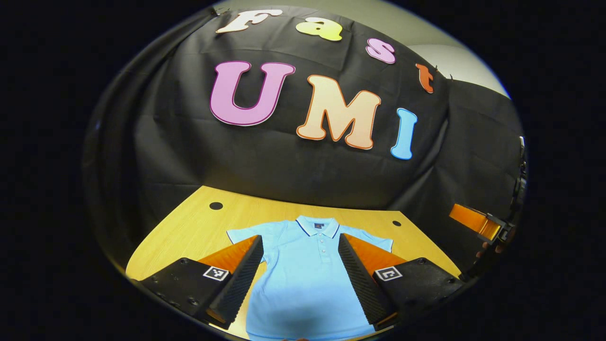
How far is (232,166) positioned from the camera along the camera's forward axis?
0.563 m

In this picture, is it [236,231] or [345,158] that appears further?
[345,158]

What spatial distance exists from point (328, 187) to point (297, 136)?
0.911 ft

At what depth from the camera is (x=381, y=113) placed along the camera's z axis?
0.538 m

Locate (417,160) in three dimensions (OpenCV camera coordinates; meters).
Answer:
(0.613, -0.084, 0.641)

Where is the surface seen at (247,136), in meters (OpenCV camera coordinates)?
(-0.207, -0.159, 0.523)

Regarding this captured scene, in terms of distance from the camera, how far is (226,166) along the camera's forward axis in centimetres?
56.0

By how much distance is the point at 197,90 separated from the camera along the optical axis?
0.404 metres

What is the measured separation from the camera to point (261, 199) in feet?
2.064

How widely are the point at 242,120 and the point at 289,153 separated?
9.09 inches

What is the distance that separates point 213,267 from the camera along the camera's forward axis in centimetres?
6.6

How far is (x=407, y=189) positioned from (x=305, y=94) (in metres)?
0.759

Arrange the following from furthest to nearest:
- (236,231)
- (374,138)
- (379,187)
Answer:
(379,187) → (374,138) → (236,231)

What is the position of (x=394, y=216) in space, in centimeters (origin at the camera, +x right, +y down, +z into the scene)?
(47.3, 24.9, 66.1)

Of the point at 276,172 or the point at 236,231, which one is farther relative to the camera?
the point at 276,172

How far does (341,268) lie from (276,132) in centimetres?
54.2

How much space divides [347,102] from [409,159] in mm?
453

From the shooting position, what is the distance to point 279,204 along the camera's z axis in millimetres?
619

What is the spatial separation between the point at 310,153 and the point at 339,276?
1.584 feet

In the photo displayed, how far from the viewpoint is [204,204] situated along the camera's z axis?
477mm

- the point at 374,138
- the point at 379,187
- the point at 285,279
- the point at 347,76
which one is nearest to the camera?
the point at 285,279

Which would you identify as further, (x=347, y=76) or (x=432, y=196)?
(x=432, y=196)

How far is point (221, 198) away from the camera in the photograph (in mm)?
555
